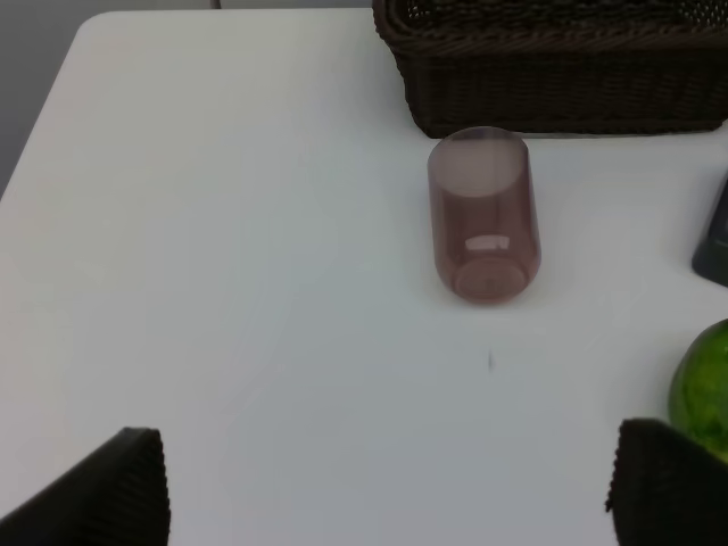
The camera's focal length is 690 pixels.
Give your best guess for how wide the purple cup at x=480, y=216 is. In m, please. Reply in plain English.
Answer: The width across the purple cup at x=480, y=216 works out to 0.061 meters.
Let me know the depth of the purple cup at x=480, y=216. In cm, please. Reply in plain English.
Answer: From the lens, the purple cup at x=480, y=216 is about 39.6 centimeters away.
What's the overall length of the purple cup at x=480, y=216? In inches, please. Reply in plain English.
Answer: The longest side of the purple cup at x=480, y=216 is approximately 4.4 inches.
